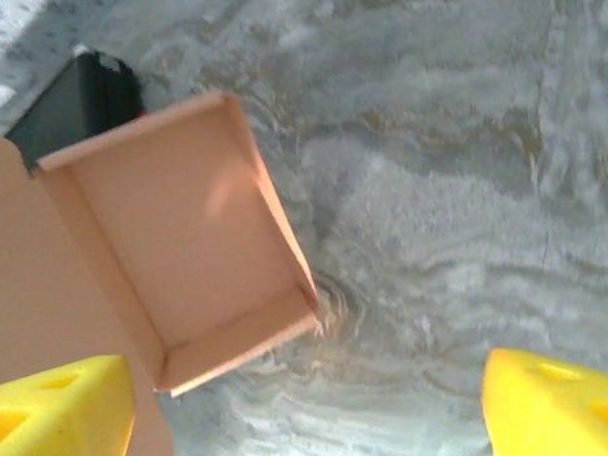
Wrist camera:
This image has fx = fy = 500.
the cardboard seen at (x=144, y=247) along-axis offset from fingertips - 198 millimetres.
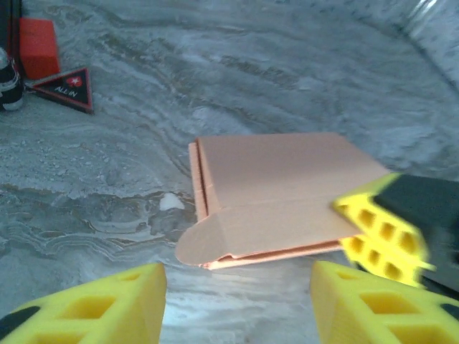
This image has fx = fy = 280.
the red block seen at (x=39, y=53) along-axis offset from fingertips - 220 millimetres.
